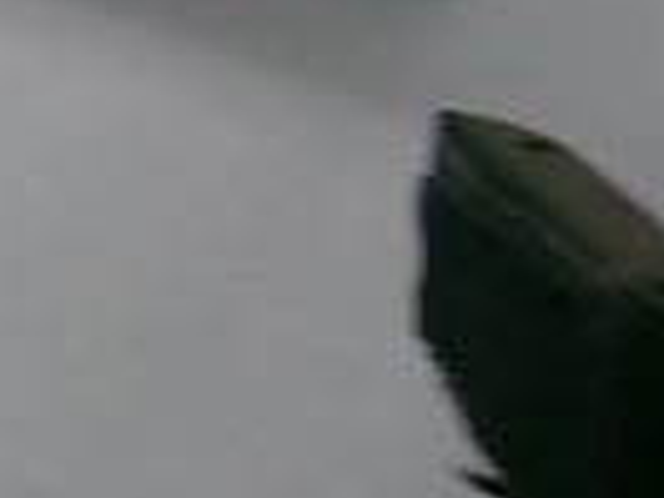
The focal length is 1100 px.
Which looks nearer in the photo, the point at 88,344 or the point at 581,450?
the point at 581,450

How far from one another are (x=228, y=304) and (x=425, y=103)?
62 millimetres

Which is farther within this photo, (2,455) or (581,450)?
(2,455)

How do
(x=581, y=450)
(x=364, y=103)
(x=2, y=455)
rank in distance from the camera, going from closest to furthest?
1. (x=581, y=450)
2. (x=2, y=455)
3. (x=364, y=103)

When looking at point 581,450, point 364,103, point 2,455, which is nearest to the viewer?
point 581,450

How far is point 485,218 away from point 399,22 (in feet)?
0.540

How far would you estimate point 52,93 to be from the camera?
236 millimetres

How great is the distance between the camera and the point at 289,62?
0.242m

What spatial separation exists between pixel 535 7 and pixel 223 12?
0.224 ft

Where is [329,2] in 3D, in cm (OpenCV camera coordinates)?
(-0.1, -5.6, 25.1)

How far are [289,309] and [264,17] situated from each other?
74 mm

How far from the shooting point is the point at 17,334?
0.207 meters

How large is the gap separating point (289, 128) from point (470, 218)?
0.143 meters

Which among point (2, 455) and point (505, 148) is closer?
point (505, 148)

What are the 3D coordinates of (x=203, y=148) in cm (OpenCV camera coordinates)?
(-2.7, -2.1, 23.0)

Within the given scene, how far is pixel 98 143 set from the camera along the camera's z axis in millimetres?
230

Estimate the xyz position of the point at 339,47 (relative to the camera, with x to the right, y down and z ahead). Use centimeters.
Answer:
(0.1, -4.4, 24.5)

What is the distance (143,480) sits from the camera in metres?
0.194

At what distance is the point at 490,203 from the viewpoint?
0.302 feet

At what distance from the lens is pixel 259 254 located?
0.715 ft

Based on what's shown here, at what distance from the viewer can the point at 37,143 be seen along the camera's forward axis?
229mm

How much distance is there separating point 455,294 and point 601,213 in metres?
0.015

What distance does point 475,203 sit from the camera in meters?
0.094
